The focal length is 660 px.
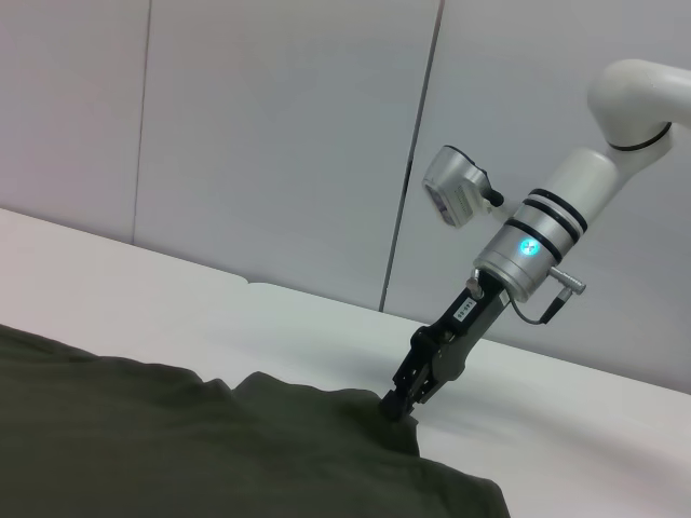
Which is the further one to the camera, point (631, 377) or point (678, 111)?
point (631, 377)

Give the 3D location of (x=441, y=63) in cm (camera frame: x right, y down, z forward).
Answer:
(11.7, -22.9, 75.4)

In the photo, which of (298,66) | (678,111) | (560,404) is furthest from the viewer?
(298,66)

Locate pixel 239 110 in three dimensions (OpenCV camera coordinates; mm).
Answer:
(-127, -196, 845)

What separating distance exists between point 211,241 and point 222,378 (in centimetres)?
33.2

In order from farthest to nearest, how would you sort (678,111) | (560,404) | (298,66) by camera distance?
(298,66)
(560,404)
(678,111)

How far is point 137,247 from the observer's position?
93.2 centimetres

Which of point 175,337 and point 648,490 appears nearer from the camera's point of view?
point 648,490

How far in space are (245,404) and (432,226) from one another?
35.4cm

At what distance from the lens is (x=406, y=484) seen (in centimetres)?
48.8

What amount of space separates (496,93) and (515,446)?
389 mm

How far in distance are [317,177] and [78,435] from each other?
17.68 inches

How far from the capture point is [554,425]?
624mm

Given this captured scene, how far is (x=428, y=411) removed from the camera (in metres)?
0.609

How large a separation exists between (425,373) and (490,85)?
1.222ft

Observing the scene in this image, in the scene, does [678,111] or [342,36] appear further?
[342,36]

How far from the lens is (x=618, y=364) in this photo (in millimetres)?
777

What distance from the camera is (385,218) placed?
2.679ft

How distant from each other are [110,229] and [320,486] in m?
0.607

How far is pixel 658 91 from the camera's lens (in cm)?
46.4

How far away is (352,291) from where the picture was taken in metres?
0.854

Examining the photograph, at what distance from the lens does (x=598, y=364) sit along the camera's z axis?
783 mm

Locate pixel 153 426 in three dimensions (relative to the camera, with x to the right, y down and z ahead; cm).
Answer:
(-14.2, 12.7, 51.2)
